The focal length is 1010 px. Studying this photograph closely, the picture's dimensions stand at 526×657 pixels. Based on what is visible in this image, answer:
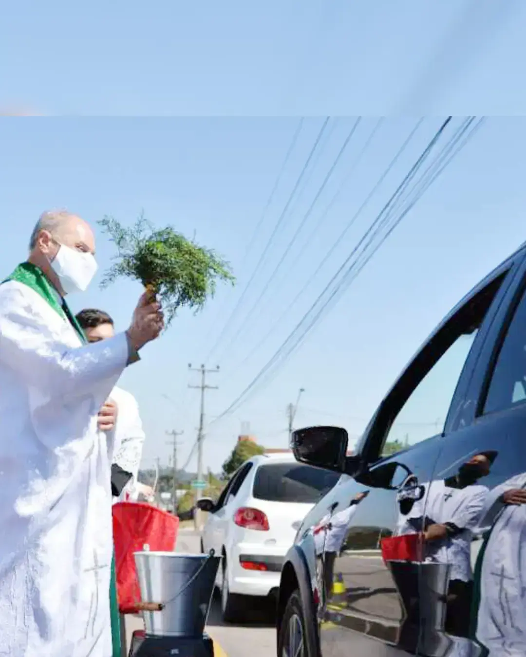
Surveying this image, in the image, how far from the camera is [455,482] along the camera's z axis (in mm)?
2355

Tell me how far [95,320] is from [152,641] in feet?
7.24

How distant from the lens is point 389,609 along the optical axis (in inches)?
108

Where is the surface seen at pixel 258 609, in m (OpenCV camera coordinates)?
(-0.04, 2.58, 9.27)

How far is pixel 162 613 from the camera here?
4363 millimetres

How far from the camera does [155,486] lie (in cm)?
632

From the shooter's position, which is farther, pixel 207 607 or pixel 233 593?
pixel 233 593

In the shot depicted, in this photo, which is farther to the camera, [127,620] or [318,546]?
[127,620]

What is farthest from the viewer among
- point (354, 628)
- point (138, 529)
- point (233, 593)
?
point (233, 593)

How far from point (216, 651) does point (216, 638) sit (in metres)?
0.89

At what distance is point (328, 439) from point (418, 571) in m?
1.14

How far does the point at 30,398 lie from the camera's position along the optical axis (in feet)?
11.6

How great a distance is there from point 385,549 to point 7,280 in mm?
1818

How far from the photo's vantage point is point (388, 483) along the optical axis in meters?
3.08

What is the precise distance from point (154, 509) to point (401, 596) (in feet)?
6.96

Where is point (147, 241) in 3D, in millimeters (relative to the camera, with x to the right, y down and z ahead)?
(-468, -353, 4098)

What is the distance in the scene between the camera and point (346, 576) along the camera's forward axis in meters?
3.35

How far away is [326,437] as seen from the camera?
3.57m

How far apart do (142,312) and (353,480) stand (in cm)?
97

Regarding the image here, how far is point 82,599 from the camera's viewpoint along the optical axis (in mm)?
3568

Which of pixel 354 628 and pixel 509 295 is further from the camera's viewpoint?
pixel 354 628

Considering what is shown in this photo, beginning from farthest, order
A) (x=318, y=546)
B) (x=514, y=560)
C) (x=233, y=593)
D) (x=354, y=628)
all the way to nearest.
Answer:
(x=233, y=593)
(x=318, y=546)
(x=354, y=628)
(x=514, y=560)

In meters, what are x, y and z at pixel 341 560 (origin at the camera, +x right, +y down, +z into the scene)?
(0.27, 0.79, 3.43)
